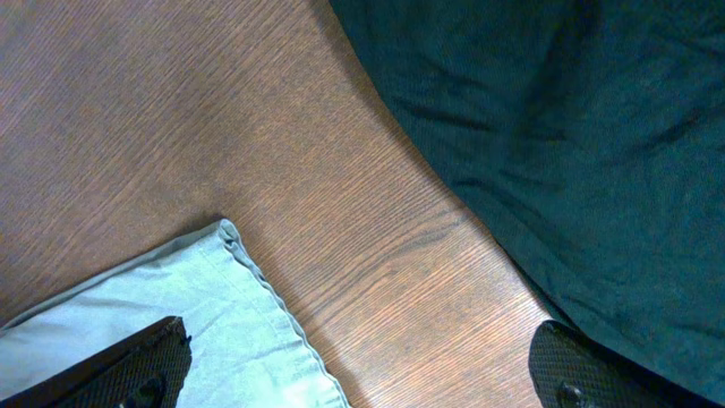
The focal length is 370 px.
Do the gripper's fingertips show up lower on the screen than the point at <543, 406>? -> Nope.
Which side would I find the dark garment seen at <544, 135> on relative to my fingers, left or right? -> Hmm, right.
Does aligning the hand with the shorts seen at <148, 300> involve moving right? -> Nope
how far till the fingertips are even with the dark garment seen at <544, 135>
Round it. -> Close to 17 centimetres.
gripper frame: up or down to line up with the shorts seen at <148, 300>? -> It's down in the gripper's frame.
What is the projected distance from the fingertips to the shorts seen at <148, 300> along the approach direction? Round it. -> Still 17 centimetres.
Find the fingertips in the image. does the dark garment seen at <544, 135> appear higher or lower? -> In the image, the dark garment seen at <544, 135> appears higher than the fingertips.
